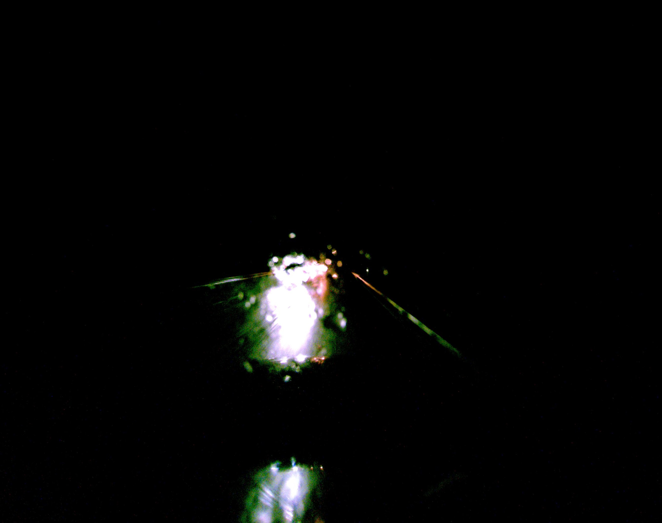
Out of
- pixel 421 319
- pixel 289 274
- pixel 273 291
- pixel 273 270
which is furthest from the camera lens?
pixel 273 270

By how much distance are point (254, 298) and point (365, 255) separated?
36.8 metres

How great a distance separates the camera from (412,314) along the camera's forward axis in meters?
6.61

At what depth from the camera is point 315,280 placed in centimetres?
2003

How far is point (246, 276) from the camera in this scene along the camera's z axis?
16.4m

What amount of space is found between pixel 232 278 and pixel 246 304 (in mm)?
6072

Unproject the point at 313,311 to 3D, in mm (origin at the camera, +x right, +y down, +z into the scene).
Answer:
(-680, 1567, 7636)

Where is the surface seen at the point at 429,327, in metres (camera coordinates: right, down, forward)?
(2.03, 1.44, 5.36)

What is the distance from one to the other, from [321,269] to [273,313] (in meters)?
36.8

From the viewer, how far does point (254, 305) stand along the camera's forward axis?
9080 mm

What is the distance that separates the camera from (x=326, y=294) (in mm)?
11671

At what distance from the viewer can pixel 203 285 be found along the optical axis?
36.4 feet

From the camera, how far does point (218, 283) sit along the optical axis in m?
12.4

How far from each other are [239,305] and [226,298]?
2.10m

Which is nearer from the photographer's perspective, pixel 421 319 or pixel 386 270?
pixel 421 319

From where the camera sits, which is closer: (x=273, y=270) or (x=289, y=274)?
(x=289, y=274)

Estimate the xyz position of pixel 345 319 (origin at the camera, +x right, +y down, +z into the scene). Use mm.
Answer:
(258, 1585, 6660)

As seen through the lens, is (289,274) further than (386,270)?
No

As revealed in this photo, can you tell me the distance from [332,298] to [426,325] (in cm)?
533

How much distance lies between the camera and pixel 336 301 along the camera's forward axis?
9.62m

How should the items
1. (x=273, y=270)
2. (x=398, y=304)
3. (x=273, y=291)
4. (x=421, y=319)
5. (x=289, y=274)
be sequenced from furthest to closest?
(x=273, y=270) → (x=289, y=274) → (x=273, y=291) → (x=398, y=304) → (x=421, y=319)

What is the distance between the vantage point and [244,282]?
16.2m

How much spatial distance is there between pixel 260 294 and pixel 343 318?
259 inches
